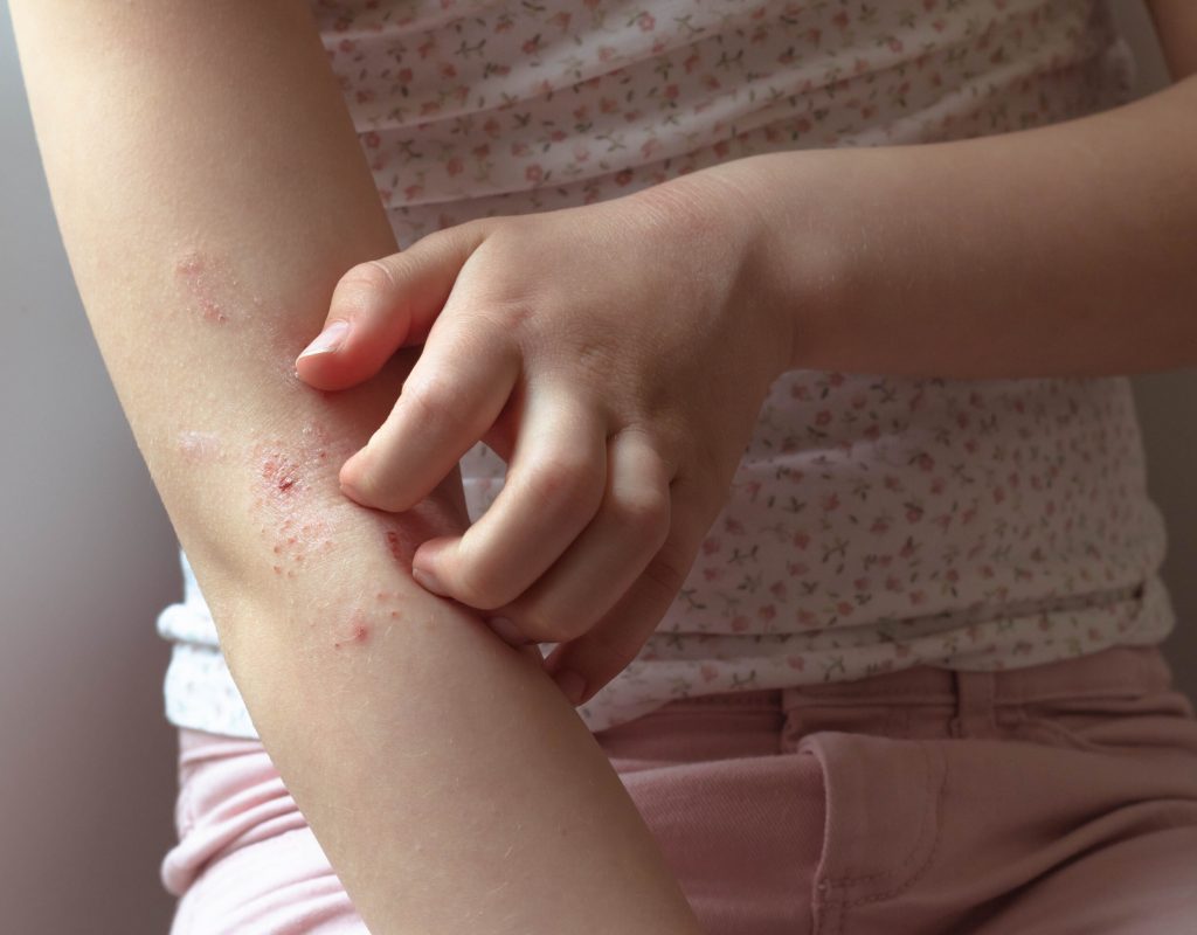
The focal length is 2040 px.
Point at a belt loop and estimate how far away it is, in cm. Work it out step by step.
Pixel: (975, 705)
Opposite edges: (975, 672), (975, 736)
Apparent size = 736 - 672 = 64 px
Real size ≈ 1.8 cm
Depth = focal length · real size / apparent size = 2040 · 1.8 / 64 = 57.4 cm
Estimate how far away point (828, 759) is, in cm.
53.3
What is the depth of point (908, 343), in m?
0.508
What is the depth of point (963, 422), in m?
0.576
